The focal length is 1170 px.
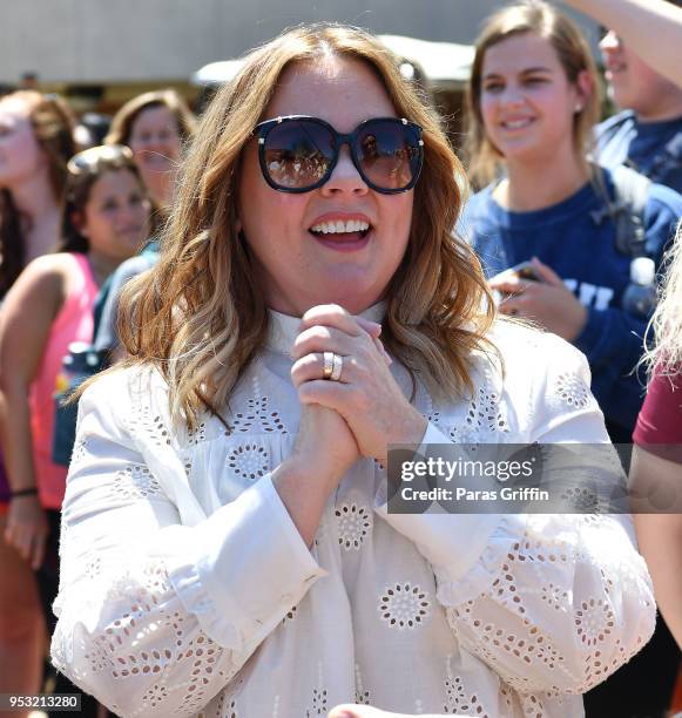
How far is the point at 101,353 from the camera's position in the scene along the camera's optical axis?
3.70m

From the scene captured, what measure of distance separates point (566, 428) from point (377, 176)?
1.83ft

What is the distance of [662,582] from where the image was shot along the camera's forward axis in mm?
2227

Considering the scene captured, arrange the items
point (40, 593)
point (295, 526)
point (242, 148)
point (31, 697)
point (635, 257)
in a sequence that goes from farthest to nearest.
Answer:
1. point (40, 593)
2. point (635, 257)
3. point (31, 697)
4. point (242, 148)
5. point (295, 526)

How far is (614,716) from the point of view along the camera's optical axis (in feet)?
10.7

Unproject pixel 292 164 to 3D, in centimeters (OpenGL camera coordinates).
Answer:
(-9, 34, -207)

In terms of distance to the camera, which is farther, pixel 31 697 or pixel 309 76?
pixel 31 697

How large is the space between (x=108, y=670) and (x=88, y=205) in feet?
9.40

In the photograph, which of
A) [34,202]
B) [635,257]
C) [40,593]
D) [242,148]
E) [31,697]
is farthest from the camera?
[34,202]

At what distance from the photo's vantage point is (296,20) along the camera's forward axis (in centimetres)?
1518

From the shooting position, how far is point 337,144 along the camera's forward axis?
2059mm

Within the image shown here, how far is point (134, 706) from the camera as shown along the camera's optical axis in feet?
6.15

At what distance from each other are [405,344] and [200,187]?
505mm

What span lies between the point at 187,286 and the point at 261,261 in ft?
0.51

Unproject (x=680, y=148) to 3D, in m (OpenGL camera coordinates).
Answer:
(1.06, 0.66, -3.64)

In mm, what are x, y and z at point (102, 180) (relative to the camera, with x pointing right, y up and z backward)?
(-914, 686, -4473)

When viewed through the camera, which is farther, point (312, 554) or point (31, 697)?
point (31, 697)

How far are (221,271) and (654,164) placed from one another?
6.45 ft

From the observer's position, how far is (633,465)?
87.4 inches

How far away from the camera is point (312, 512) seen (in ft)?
6.10

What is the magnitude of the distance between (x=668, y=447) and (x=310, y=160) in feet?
2.73

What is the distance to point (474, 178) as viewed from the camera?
416cm

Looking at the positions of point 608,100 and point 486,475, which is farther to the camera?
point 608,100
